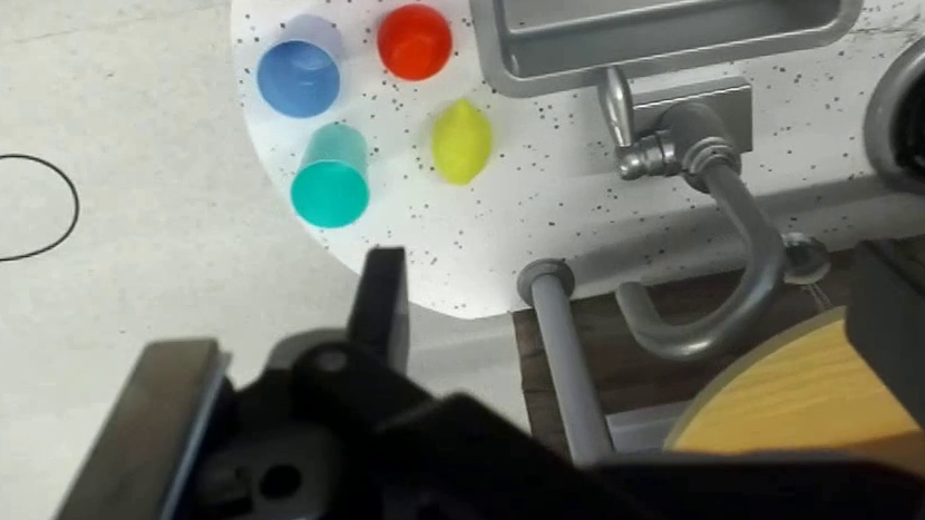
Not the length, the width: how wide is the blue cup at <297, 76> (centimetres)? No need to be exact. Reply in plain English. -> For the blue cup at <297, 76>, the width is 5 cm.
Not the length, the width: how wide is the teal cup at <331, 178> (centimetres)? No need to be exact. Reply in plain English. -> For the teal cup at <331, 178>, the width is 4 cm.
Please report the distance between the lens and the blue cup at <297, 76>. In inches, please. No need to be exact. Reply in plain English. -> The blue cup at <297, 76> is at a depth of 18 in.
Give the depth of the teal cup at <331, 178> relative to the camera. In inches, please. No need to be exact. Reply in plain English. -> The teal cup at <331, 178> has a depth from the camera of 19 in.
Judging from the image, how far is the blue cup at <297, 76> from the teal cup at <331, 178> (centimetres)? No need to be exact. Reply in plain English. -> The distance of the blue cup at <297, 76> from the teal cup at <331, 178> is about 7 cm.
